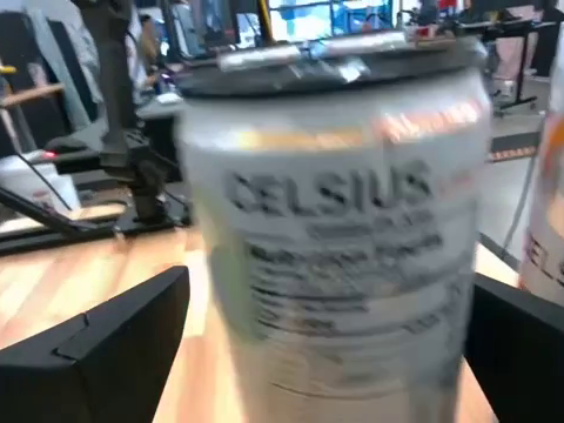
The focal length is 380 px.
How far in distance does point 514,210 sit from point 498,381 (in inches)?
99.55

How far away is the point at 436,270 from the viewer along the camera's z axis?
70mm

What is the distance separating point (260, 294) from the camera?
0.243 feet

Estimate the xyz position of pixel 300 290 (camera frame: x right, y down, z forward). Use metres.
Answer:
(0.003, 0.015, 0.070)

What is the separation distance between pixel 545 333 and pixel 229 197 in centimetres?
6.4

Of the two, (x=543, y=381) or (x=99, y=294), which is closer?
(x=543, y=381)

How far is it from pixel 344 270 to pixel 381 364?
0.025 m

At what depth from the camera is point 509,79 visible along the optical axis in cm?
405.9

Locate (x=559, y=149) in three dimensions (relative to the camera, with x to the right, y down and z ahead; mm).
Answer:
(66, -15, 90)

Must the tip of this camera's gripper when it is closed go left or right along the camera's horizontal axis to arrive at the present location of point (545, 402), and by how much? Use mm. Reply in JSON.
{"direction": "right", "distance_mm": 39}

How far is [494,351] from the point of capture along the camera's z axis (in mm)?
84

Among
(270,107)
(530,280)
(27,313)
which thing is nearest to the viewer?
(270,107)

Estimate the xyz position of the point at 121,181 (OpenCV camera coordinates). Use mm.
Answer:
(-286, -53, 677)

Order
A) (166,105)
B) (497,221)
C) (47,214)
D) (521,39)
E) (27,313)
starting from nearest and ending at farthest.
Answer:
(27,313), (47,214), (166,105), (497,221), (521,39)

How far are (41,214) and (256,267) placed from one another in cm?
73.7

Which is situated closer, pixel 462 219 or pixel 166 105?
pixel 462 219

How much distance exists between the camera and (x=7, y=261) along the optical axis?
2.202 ft

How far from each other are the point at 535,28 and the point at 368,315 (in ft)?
15.483

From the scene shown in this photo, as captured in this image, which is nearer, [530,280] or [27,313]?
[530,280]

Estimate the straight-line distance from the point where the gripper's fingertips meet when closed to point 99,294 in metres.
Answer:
0.527

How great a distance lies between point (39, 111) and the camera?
3.569 meters

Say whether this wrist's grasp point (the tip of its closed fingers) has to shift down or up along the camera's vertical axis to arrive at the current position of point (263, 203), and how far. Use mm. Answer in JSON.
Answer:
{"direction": "up", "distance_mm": 21}

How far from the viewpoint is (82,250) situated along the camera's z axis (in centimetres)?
67.4

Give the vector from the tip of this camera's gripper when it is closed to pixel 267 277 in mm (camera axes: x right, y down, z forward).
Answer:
(-14, -7, -38)

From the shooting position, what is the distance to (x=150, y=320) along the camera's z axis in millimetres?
81

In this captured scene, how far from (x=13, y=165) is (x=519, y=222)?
9.848ft

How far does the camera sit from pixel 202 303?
499mm
